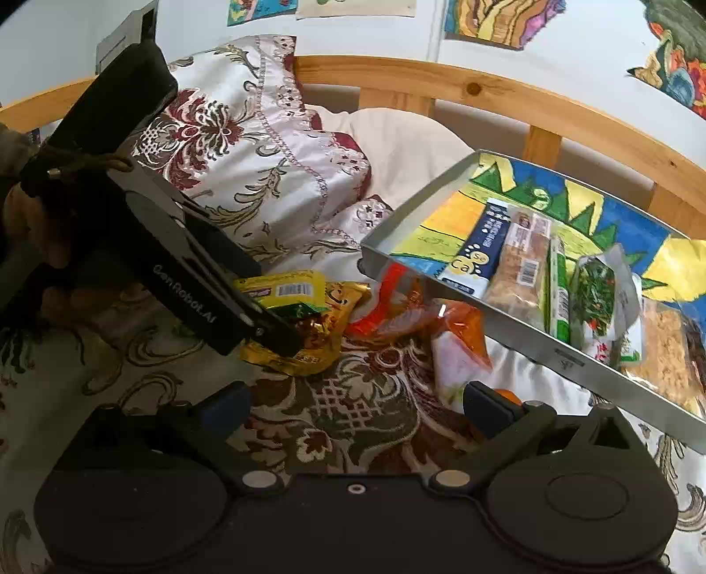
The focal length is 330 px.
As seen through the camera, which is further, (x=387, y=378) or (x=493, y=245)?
(x=493, y=245)

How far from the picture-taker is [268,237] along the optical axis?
0.287 meters

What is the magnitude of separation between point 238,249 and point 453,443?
0.640 ft

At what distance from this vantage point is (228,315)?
0.426 feet

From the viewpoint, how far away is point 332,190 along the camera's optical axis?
32.8 centimetres

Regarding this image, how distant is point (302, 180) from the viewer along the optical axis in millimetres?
315

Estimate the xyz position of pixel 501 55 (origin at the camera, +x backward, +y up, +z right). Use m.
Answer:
(-0.346, 0.365, 0.212)

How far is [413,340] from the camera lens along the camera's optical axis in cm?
22.1

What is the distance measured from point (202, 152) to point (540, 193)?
403 mm

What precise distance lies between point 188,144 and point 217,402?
1.094 feet

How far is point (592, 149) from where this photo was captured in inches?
12.05

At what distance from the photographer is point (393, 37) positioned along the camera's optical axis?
412mm

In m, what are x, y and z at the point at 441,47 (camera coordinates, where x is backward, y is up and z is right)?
(-0.386, 0.400, 0.130)

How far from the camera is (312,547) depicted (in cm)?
3.9

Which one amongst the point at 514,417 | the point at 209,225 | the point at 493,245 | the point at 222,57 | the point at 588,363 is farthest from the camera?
the point at 222,57

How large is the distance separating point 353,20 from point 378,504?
0.656 metres

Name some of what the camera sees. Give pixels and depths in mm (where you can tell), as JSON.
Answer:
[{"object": "orange ball", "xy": [506, 395]}, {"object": "tray", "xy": [552, 349], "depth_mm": 190}]

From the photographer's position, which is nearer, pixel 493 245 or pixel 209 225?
pixel 209 225
